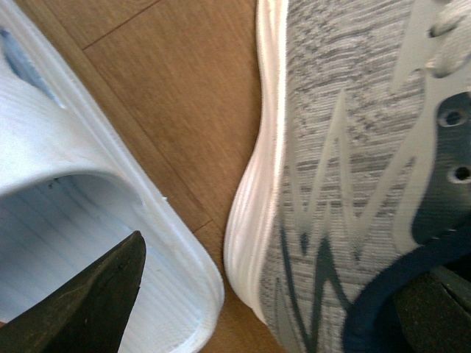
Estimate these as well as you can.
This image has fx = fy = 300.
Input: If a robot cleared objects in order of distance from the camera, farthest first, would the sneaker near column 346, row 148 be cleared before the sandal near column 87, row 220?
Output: no
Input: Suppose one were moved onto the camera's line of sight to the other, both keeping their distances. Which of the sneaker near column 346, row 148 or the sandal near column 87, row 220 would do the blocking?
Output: the sneaker
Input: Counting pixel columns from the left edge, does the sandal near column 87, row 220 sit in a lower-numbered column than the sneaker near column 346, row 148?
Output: yes
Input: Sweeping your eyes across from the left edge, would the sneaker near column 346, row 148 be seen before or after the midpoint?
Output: after
